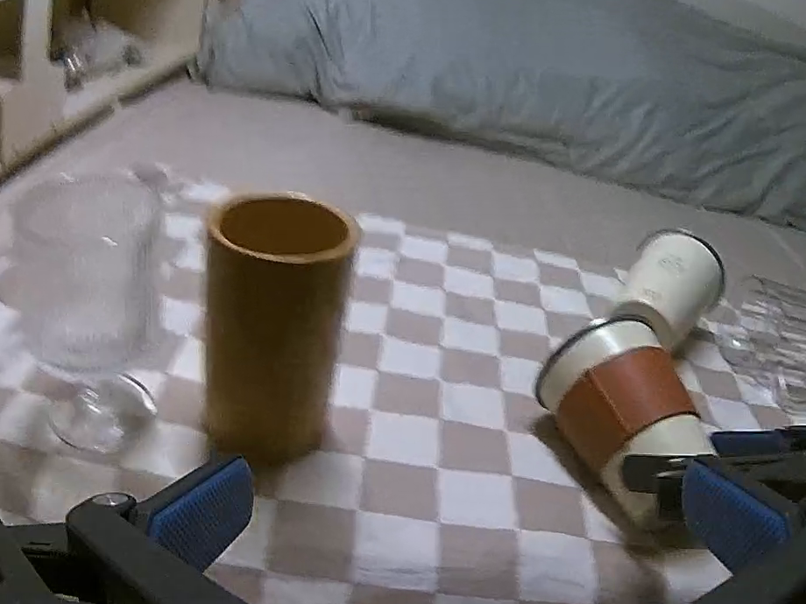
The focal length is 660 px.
<question>On the horizontal interval spanning the centers of the plain cream cup at <672, 281> and the tall bamboo tumbler at <279, 333>, which end, right or left, is the tall bamboo tumbler at <279, 333> at?</question>
<answer>Left</answer>
<question>Sorting items by how far they are from the camera, closest first, does the plain cream cup at <672, 281> come after the tall bamboo tumbler at <279, 333>?</question>
<answer>Yes</answer>
<question>If the tall bamboo tumbler at <279, 333> were nudged slightly to the left from the camera's view, would the tall bamboo tumbler at <279, 333> and the plain cream cup at <672, 281> end up closer together or further apart?</question>
<answer>Further apart</answer>
